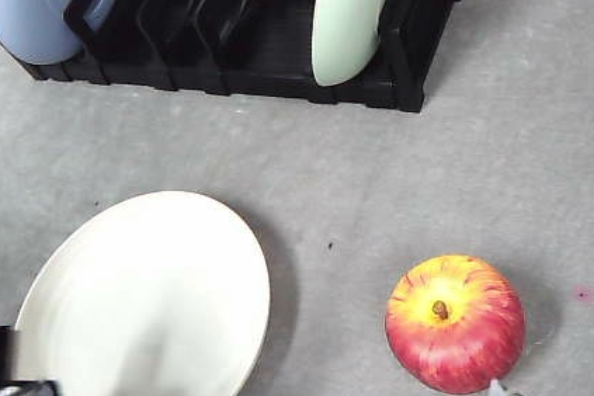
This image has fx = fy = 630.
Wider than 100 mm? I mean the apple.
no

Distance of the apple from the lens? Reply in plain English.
317 mm.

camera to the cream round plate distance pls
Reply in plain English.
466 mm, roughly.

